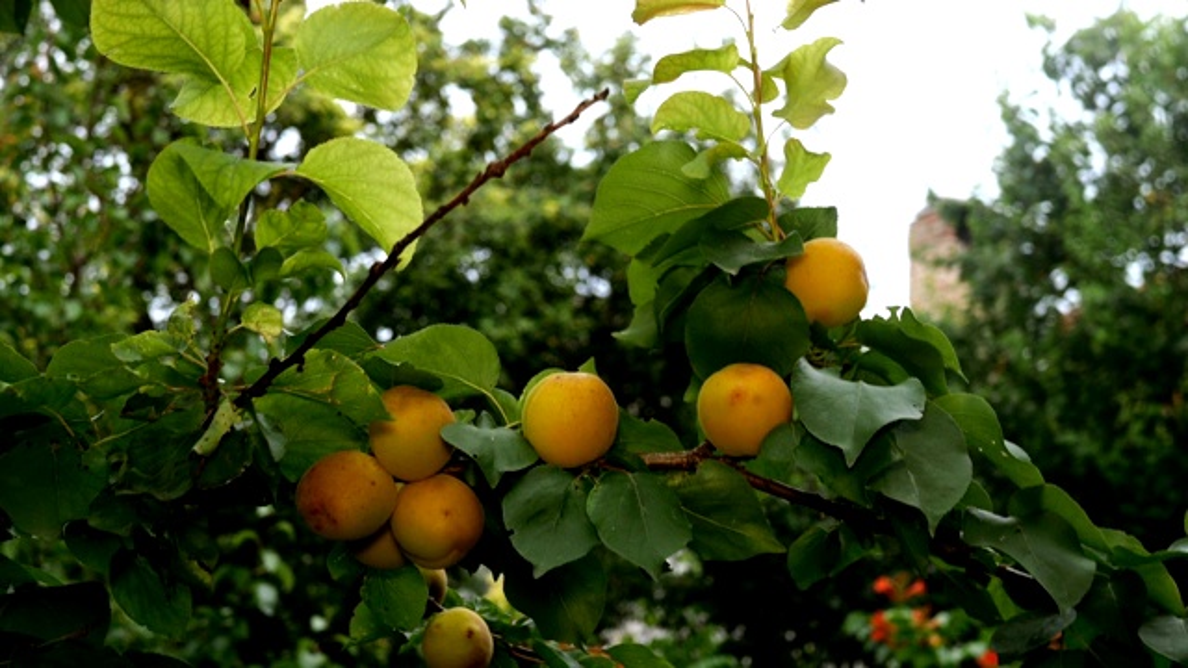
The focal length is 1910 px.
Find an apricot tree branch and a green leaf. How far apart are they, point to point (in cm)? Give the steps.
Apricot tree branch: at (401, 249), depth ≈ 74.6 cm
Green leaf: at (650, 197), depth ≈ 87.5 cm
Gap in the image plane ≈ 10.5 cm
Depth gap = 87.5 - 74.6 = 12.9 cm
Total distance = sqrt(gap in the image plane^2 + depth gap^2) = sqrt(10.5^2 + 12.9^2) = 16.6 cm
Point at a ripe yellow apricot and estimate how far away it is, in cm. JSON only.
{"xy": [346, 496], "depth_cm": 80.9}
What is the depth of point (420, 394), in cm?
83.9
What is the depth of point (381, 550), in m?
0.849
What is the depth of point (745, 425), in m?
0.802
